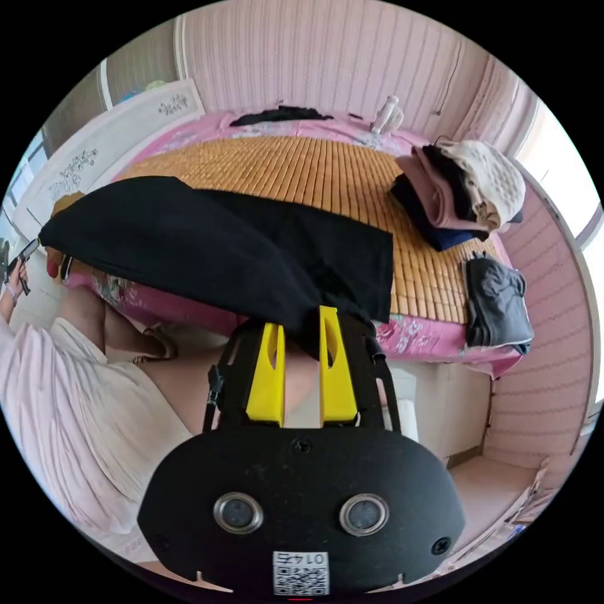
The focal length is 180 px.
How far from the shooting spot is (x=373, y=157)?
601 mm

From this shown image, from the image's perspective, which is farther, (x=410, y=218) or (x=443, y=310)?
(x=410, y=218)

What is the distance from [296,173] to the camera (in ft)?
1.64

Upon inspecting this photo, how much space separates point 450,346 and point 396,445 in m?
0.47

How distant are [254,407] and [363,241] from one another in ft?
1.40

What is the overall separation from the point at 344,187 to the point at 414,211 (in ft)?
0.76

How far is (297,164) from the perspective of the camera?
0.53 metres

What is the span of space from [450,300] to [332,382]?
1.540 ft

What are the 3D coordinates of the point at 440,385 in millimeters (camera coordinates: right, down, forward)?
(853, 479, 838)

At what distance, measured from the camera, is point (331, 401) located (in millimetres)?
62

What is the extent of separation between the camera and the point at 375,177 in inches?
20.79

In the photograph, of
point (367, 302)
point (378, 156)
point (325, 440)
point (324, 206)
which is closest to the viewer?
point (325, 440)

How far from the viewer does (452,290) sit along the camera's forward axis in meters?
0.37

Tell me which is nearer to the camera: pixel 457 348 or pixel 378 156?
pixel 457 348

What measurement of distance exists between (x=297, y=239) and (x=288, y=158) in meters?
0.45

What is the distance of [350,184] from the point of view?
496 millimetres

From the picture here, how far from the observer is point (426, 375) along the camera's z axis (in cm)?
86.4

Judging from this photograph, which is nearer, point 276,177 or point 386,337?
point 386,337

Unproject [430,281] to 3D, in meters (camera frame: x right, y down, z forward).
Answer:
(0.324, -0.067, 0.376)

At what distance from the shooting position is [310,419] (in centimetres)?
77.6

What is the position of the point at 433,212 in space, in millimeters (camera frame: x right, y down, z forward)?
(326, -237, 332)

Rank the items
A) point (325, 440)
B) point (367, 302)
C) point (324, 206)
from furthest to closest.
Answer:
point (324, 206), point (367, 302), point (325, 440)

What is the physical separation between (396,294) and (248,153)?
79.2 centimetres
